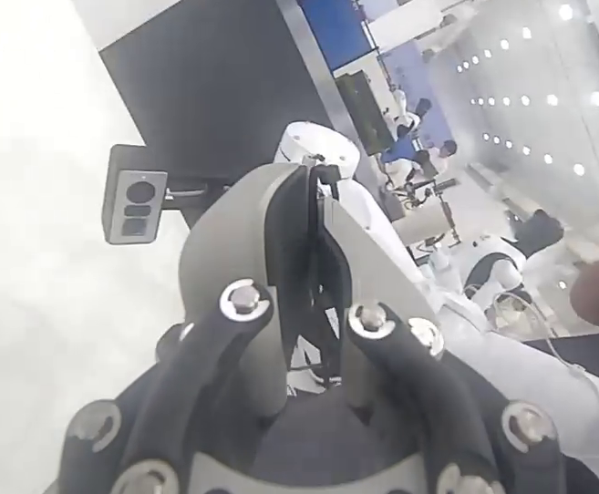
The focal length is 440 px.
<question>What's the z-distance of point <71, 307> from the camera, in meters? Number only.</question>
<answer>0.455</answer>
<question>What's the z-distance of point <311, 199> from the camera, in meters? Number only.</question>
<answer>0.130</answer>
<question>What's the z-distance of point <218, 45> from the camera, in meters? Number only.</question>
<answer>0.851</answer>
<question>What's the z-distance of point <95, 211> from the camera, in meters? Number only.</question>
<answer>0.532</answer>
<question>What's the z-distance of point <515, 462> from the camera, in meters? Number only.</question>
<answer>0.070</answer>
